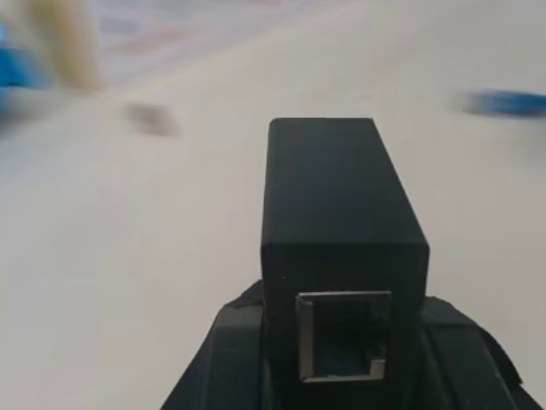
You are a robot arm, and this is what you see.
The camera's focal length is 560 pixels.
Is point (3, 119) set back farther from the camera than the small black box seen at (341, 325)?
yes

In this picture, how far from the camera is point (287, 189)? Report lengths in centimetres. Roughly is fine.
8 centimetres

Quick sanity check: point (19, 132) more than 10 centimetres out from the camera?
yes

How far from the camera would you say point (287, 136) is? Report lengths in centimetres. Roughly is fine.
10 centimetres

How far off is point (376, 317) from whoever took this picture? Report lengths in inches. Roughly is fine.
3 inches

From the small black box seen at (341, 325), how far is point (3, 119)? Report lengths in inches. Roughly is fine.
11 inches

